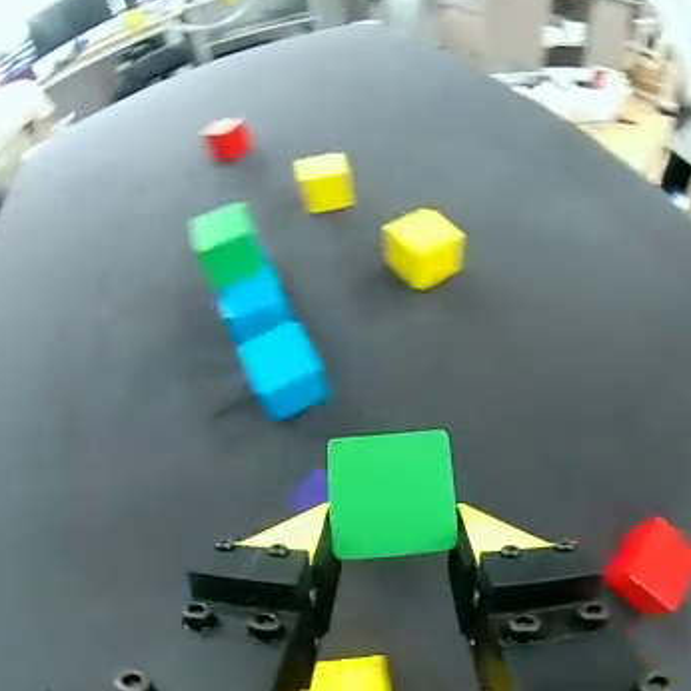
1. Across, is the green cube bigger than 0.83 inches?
yes
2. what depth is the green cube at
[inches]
3.9 inches
